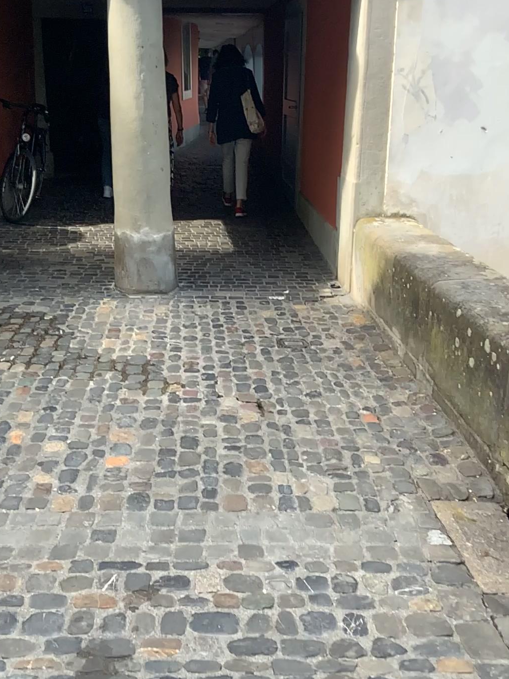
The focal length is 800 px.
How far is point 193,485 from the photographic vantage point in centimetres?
316

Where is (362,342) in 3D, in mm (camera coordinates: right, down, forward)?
(652, 21, 4810)

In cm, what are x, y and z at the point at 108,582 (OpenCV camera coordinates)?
(-47, 78, 252)

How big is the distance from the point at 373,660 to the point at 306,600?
1.03 ft

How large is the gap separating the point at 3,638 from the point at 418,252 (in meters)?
3.25

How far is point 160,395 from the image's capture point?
398 centimetres

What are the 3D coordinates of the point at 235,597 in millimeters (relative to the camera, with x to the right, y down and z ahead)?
(-61, 811, 2475)

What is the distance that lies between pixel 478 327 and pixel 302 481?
1000mm

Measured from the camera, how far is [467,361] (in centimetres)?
348

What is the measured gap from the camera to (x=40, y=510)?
2.93 m

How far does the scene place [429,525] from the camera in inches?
116

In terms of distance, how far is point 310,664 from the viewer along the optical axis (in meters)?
2.21

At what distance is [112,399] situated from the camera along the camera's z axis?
3.92m

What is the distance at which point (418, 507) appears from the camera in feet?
10.1

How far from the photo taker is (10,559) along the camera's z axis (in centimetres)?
262
